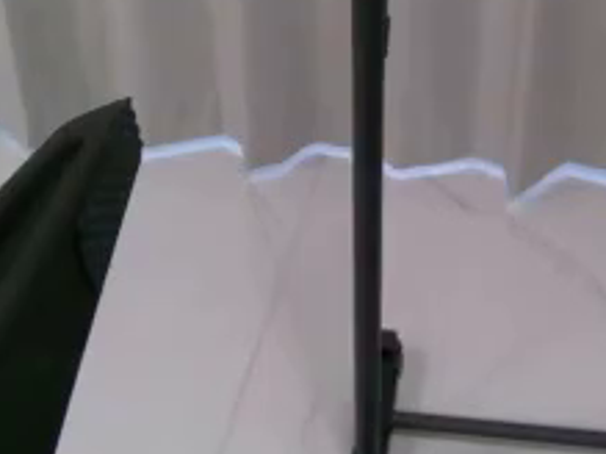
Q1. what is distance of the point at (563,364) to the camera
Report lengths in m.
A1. Estimated at 1.081 metres.

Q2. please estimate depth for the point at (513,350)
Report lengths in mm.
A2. Looks like 1107 millimetres.

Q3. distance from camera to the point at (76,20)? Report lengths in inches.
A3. Depth: 56.1 inches.

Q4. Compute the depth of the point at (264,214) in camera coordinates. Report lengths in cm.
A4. 134.7 centimetres.

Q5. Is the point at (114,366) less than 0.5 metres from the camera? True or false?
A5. false

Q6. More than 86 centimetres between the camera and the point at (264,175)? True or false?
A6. true

